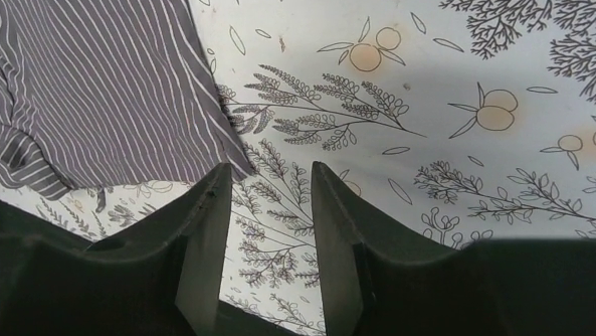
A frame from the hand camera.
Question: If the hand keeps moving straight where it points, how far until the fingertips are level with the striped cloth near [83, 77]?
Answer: around 87 millimetres

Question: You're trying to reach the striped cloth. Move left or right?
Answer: left

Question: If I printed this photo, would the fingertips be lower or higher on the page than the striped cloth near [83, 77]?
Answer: lower

